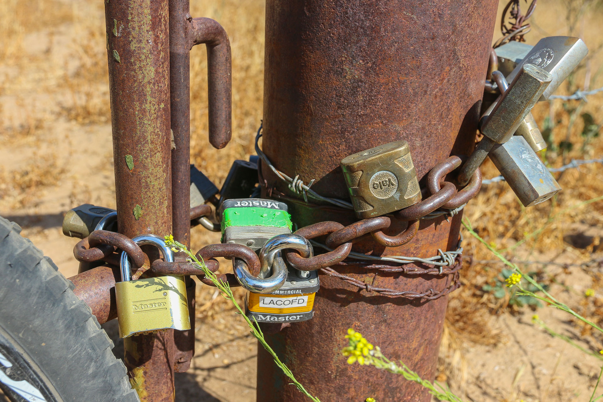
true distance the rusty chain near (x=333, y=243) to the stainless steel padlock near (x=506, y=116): 6.0 in
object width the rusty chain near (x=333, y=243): 1.5 in
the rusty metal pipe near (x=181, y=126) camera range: 20.5 in
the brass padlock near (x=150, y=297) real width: 2.0 in
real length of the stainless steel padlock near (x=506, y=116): 3.9 in
